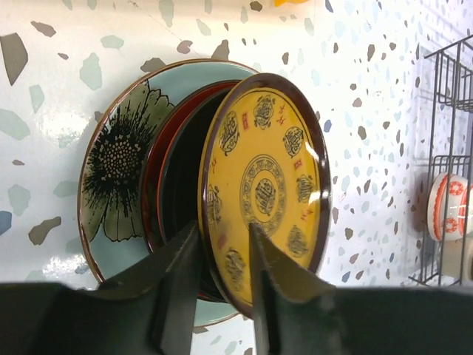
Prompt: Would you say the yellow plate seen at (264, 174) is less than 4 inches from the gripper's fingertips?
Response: Yep.

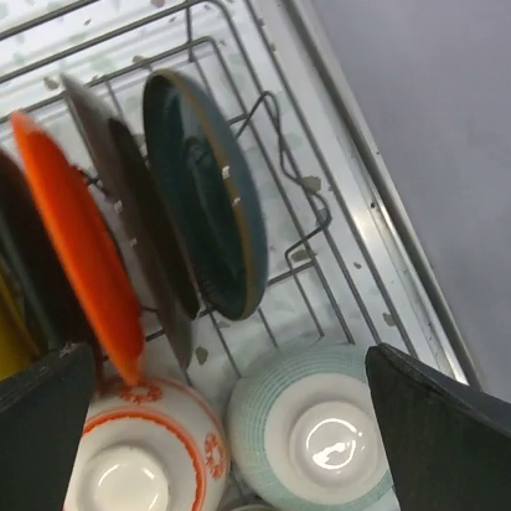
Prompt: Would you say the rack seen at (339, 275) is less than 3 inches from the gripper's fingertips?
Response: Nope.

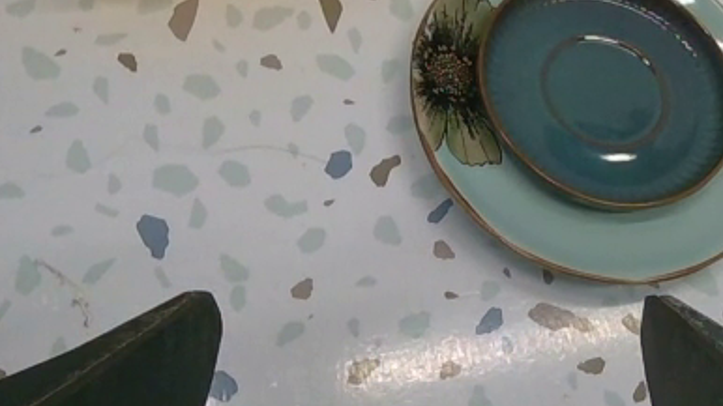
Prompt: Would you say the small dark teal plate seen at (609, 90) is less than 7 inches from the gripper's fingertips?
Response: Nope.

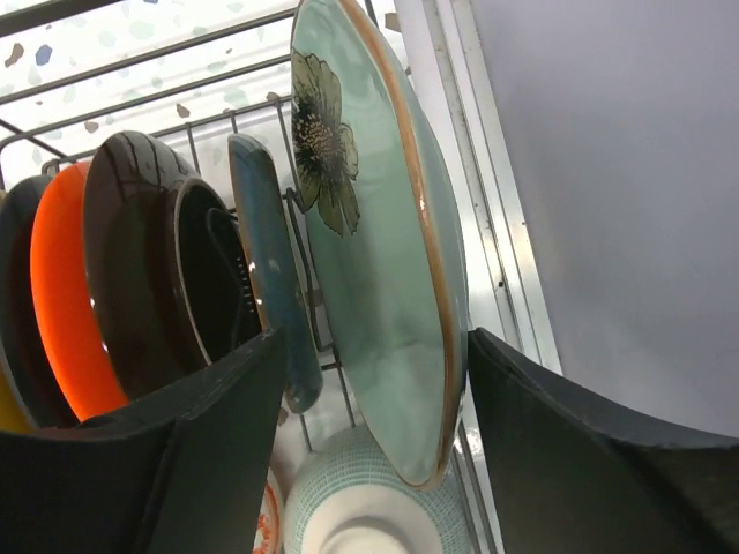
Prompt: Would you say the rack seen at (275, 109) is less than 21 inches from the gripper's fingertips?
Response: Yep.

